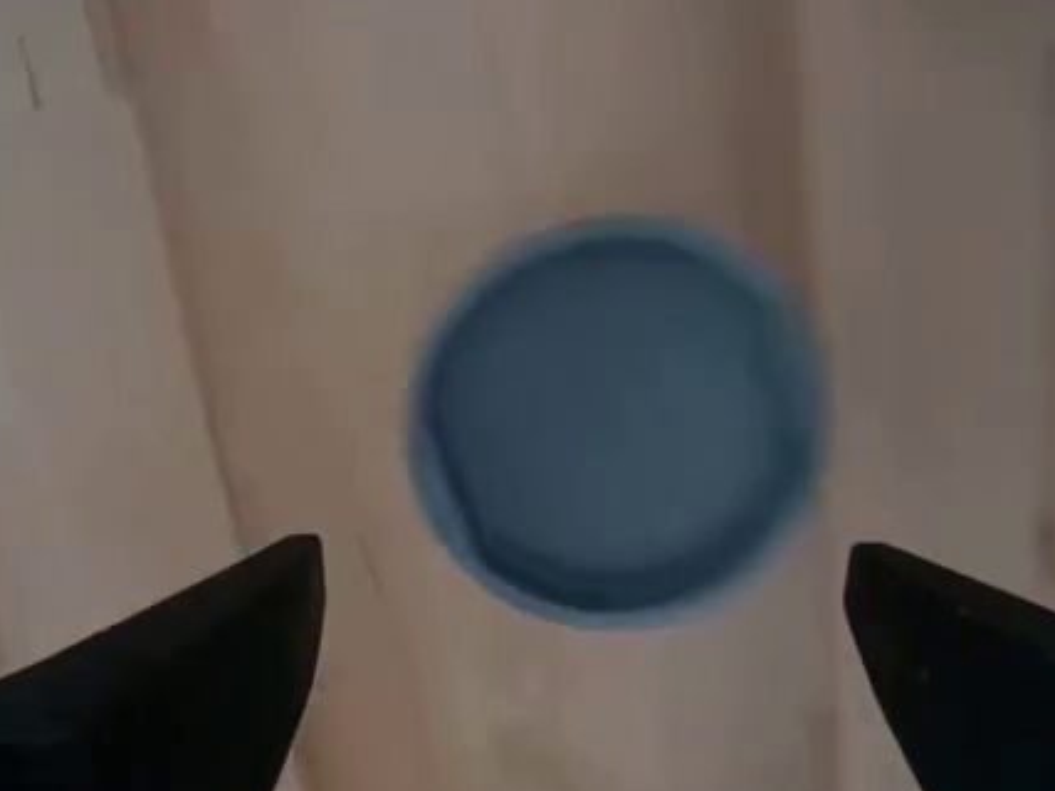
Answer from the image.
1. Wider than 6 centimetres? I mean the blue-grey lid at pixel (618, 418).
yes
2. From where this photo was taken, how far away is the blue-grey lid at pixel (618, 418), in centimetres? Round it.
18
